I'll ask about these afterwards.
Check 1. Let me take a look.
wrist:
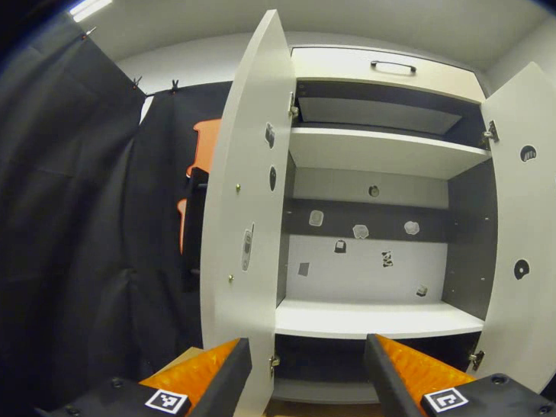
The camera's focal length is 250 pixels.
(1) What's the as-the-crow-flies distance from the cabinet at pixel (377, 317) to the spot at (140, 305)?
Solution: 34.7 inches
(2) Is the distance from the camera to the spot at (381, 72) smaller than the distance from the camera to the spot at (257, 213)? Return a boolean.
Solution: False
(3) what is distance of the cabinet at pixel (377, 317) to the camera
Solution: 18.0 inches
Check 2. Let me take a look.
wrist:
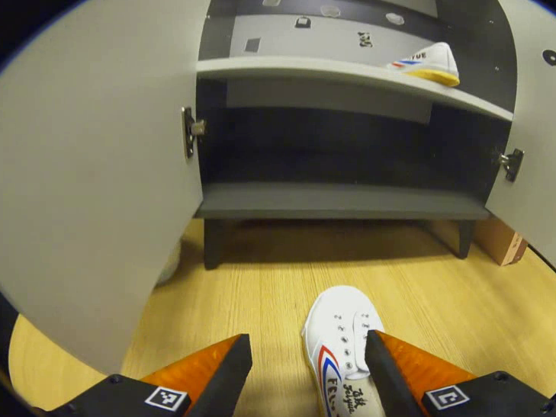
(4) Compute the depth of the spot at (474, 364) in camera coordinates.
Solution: 6.9 inches
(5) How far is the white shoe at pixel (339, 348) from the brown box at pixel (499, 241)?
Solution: 16.8 inches
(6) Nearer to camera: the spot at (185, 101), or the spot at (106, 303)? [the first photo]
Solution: The spot at (106, 303)
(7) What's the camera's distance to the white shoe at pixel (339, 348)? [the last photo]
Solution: 8.0 inches
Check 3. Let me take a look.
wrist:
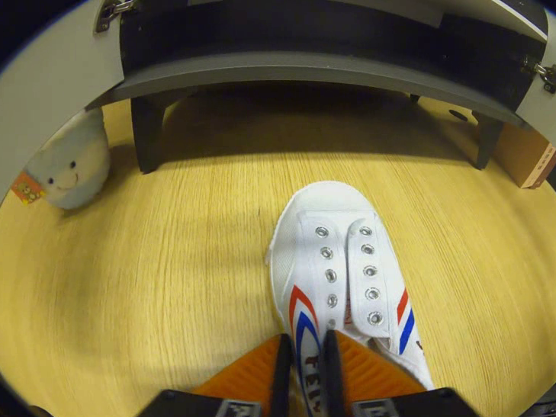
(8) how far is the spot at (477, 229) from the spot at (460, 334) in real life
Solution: 5.7 inches
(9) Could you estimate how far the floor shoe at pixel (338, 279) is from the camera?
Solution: 5.6 inches
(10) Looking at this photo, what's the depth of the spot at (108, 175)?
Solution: 10.5 inches
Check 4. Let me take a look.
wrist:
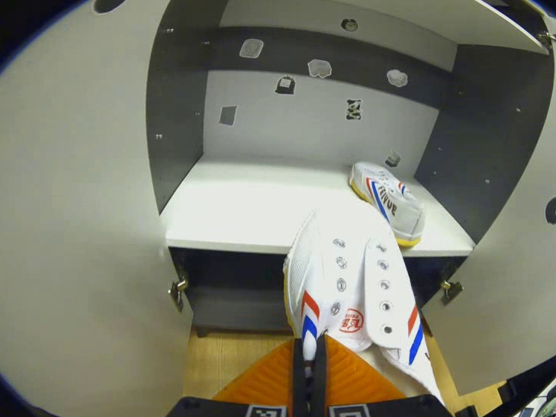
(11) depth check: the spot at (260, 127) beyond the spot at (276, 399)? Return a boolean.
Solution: True
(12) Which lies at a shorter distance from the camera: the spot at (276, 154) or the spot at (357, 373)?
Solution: The spot at (357, 373)
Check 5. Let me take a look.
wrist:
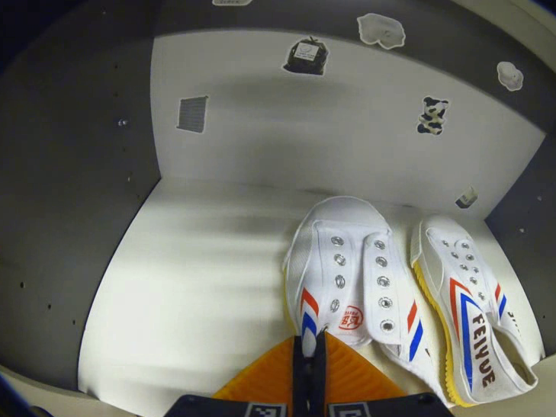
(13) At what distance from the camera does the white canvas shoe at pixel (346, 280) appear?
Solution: 6.4 inches
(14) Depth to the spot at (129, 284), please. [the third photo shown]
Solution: 7.0 inches
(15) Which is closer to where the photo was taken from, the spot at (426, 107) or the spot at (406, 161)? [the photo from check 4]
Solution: The spot at (426, 107)
